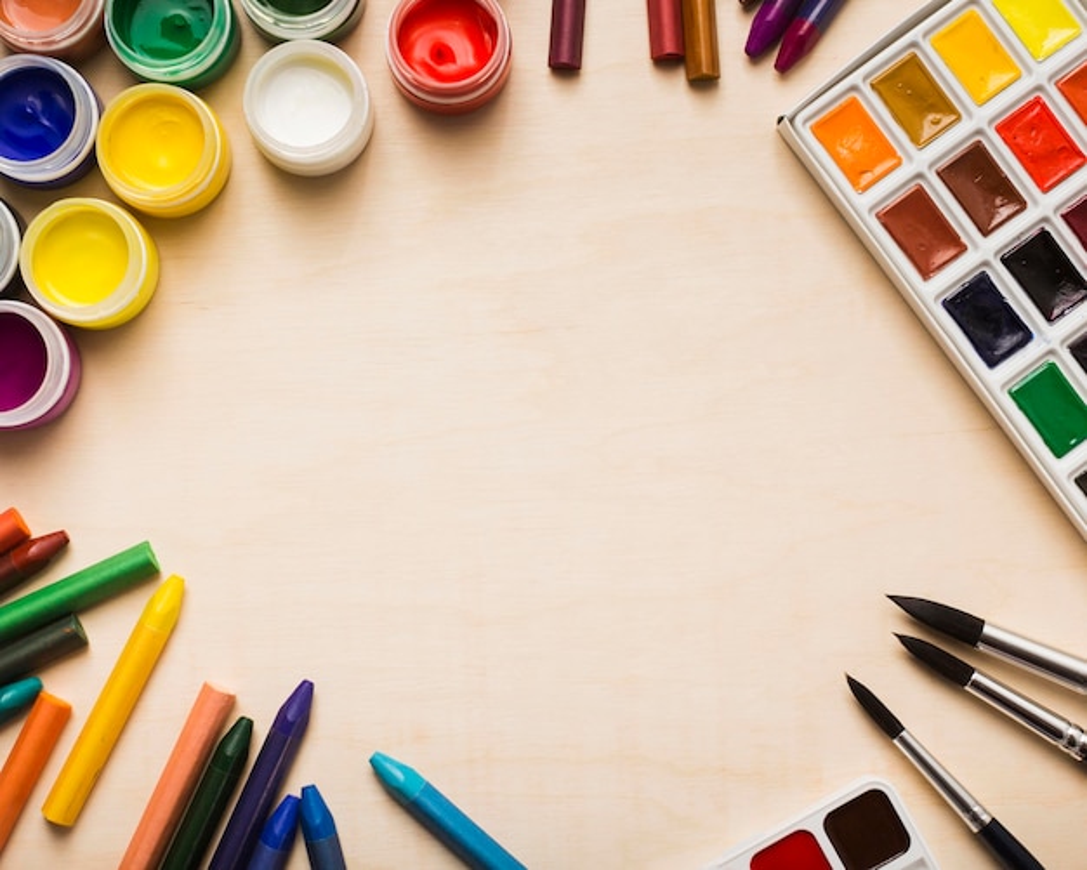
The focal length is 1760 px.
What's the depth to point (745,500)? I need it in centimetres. Approximately 48.2cm.
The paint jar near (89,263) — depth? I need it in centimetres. That's 48.1cm.
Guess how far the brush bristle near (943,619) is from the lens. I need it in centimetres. Roughly 47.3cm.
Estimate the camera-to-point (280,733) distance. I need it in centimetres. 47.2cm or so.
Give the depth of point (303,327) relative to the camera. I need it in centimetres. Point (303,327) sits about 48.5cm away.
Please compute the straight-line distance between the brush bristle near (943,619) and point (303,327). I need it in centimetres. It's about 19.1cm.
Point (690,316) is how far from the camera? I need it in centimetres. Depth: 48.5cm.
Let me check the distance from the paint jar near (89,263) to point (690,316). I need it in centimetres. 16.5cm
